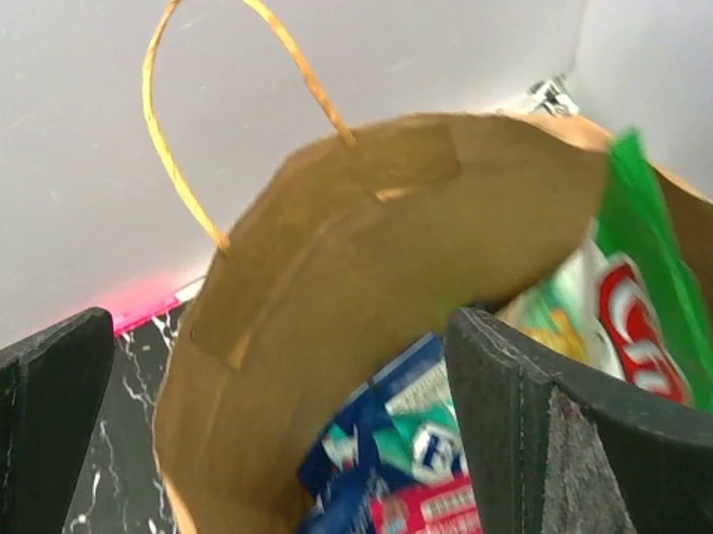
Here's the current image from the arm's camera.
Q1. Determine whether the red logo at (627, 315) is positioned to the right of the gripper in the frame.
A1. yes

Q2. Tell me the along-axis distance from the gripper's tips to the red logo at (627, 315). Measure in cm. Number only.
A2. 5.2

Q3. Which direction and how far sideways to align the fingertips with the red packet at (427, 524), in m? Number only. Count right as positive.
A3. 0.061

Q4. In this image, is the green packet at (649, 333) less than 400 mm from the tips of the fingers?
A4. yes

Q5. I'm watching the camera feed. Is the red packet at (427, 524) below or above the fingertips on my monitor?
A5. below

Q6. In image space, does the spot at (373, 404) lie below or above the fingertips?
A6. below

